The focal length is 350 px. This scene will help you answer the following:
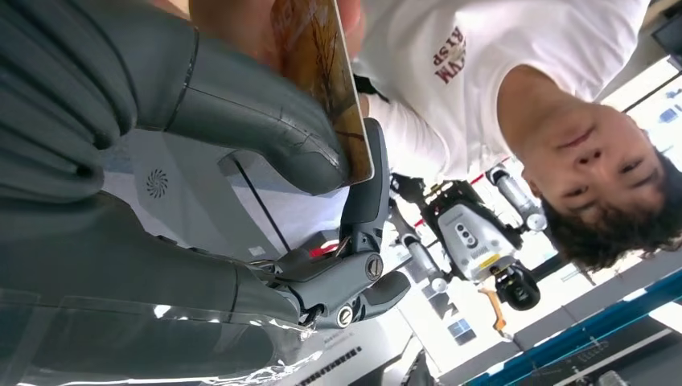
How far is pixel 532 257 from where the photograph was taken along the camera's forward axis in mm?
4617

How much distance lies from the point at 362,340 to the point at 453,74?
4078mm

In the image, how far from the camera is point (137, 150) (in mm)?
1095

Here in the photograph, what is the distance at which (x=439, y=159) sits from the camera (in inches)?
25.62

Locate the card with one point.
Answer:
(322, 80)

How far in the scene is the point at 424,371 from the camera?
120.15 inches

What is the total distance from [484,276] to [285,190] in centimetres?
192.6

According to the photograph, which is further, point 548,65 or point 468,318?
point 468,318

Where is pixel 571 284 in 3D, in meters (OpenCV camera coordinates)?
(2.972, 1.122, 4.417)

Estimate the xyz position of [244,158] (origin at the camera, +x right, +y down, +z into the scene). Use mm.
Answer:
(-638, -259, 2297)

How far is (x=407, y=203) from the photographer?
6.675 ft

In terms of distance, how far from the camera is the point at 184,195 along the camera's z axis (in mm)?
1034

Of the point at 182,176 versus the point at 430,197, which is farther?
the point at 430,197

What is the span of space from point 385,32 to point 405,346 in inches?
164.13

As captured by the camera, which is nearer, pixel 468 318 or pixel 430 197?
pixel 430 197

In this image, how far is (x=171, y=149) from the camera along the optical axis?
42.32 inches

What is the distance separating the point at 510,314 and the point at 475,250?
0.409 metres

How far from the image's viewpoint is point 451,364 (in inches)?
167.48
